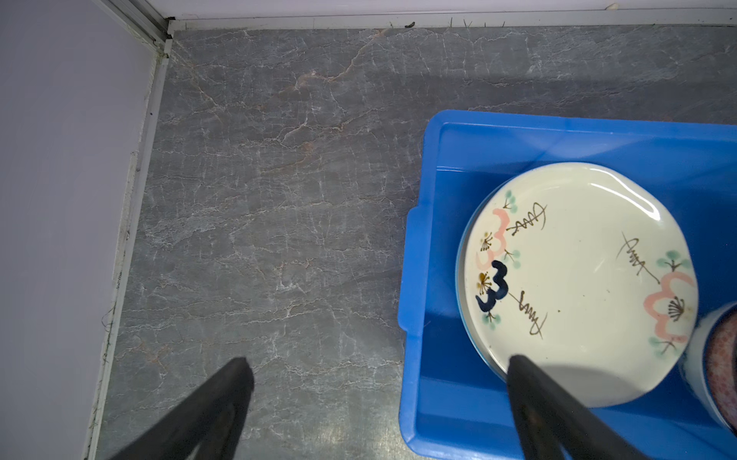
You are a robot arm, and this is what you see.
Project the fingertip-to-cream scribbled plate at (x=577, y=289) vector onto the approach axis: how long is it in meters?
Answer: 0.129 metres
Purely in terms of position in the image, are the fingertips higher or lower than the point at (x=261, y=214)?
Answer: Lower
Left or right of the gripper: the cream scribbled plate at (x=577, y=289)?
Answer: Right
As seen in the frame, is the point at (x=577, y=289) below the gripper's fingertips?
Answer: No
